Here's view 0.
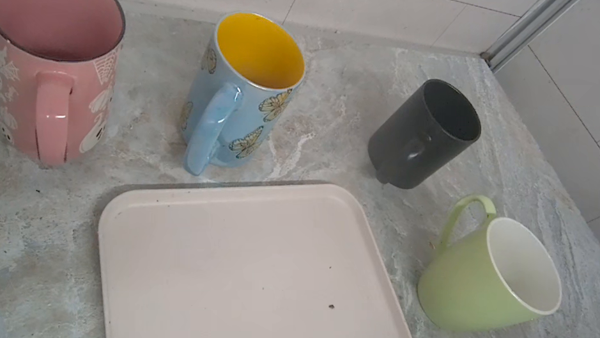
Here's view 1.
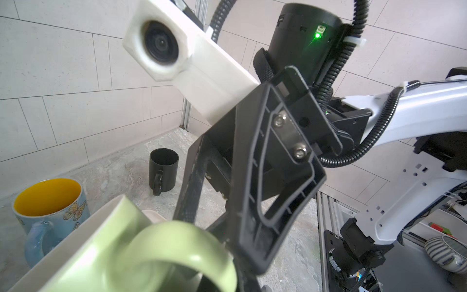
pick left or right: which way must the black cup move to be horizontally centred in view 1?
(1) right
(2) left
(1) right
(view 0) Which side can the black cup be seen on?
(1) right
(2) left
(1) right
